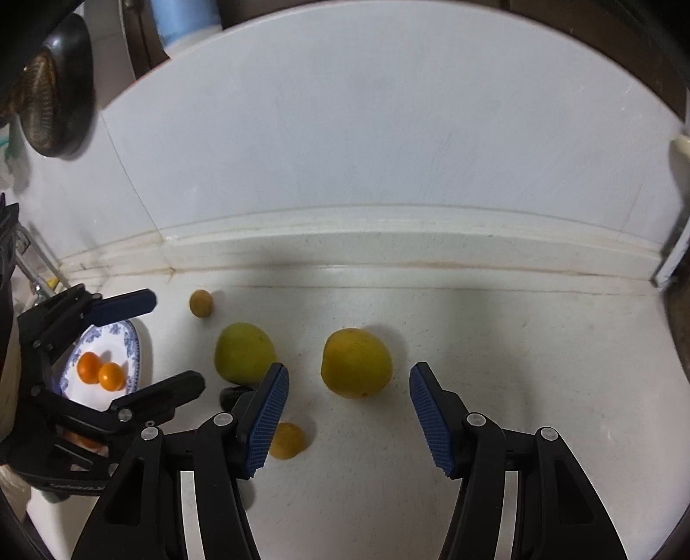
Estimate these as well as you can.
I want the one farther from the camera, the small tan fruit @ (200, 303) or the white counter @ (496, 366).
the small tan fruit

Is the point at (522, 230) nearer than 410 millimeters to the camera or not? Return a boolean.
true

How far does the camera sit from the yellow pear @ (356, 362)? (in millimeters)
160 millimeters

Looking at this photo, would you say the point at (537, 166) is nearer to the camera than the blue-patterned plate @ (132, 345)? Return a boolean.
true

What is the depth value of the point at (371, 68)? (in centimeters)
13.4 centimeters

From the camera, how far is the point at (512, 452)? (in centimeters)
6.1 centimeters

